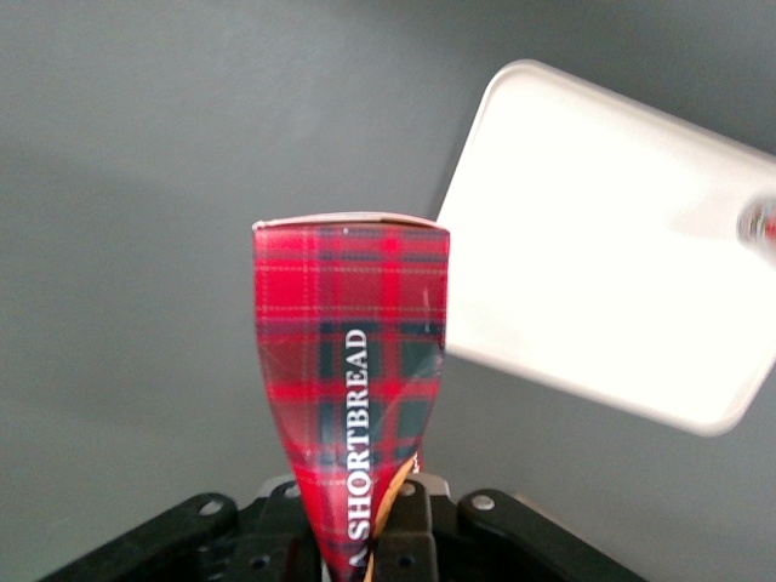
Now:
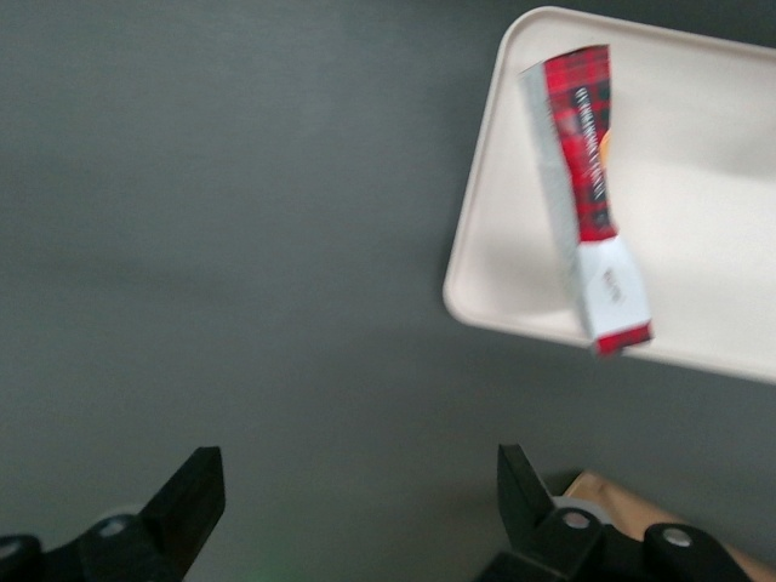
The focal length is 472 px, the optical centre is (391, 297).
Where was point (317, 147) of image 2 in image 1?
[302, 153]
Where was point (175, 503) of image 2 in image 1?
on the gripper
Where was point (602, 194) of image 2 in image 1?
moved
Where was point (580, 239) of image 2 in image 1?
moved
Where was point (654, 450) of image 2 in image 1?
[579, 478]
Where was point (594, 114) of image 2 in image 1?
moved
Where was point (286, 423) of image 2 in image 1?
[230, 423]
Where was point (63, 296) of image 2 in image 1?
[7, 265]
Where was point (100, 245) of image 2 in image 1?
[59, 217]
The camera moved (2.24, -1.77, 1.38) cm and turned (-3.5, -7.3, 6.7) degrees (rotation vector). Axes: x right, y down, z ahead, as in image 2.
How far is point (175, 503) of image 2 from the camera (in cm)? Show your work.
In image 1: it moves with the camera, so can't triangulate
Depth ≈ 11.6 cm
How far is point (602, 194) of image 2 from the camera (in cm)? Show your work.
In image 1: it moved, so can't triangulate
Depth ≈ 30.2 cm
